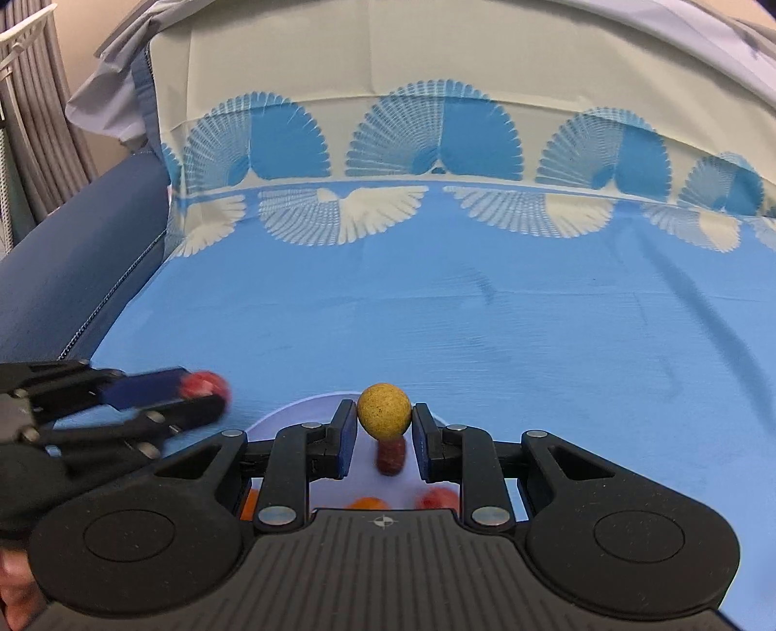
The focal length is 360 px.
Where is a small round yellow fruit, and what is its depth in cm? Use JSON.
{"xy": [383, 404], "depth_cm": 13.5}
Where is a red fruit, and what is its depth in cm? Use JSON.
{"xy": [198, 384], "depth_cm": 18.2}
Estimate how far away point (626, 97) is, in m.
0.399
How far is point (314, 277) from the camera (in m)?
0.421
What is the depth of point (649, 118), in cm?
40.7
